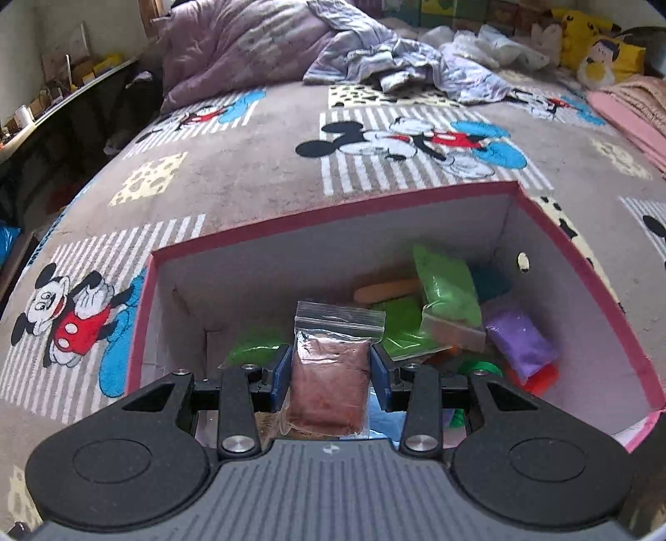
Checking: how far is the grey bedspread at (x=250, y=175) from my camera right now?
Answer: 43.4cm
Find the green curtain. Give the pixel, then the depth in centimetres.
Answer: I can't spot any green curtain.
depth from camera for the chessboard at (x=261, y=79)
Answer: No chessboard in view, so I can't say.
Point to the purple bag, then give the depth in centimetres.
Answer: (x=520, y=341), 18.7cm
Point to a green bag.
Answer: (x=448, y=287)
How far is the spot at pixel (x=293, y=225) from the tan stick at (x=387, y=289)?
Answer: 8.6cm
